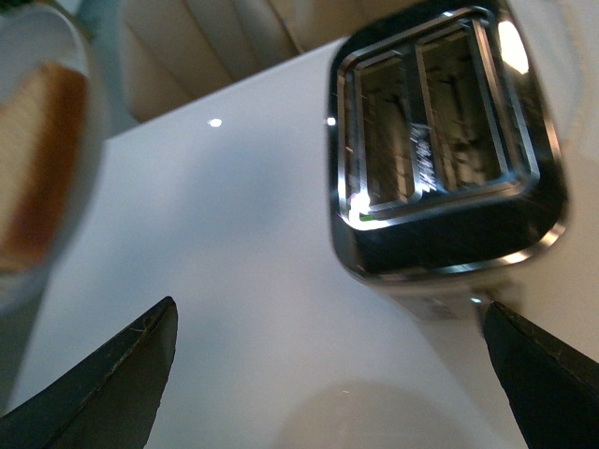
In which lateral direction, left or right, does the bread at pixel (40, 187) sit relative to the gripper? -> The bread at pixel (40, 187) is positioned to the gripper's left.
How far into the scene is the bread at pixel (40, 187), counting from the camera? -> The bread at pixel (40, 187) has a depth from the camera of 185 mm.
